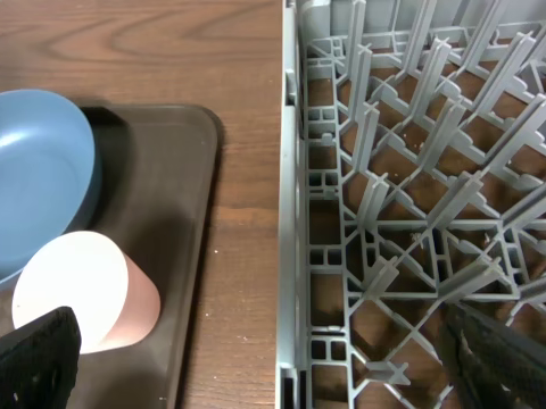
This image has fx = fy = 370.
Would you say the cup at (81, 276) is less than 200 mm from the gripper's fingertips?
yes

